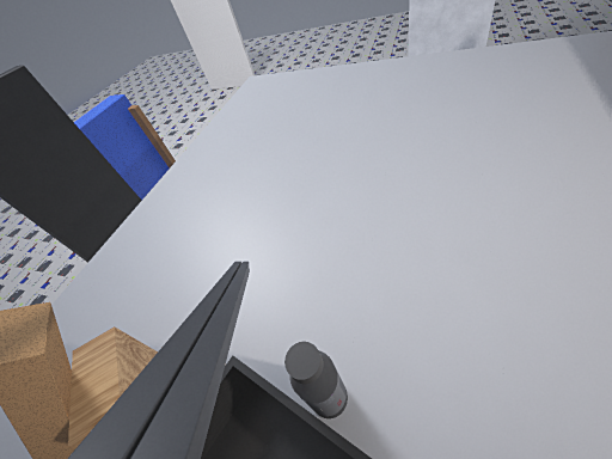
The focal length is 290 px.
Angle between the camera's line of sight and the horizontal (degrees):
47 deg
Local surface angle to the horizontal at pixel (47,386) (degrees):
90 deg
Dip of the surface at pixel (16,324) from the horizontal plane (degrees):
31 deg
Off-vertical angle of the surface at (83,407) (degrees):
90 deg
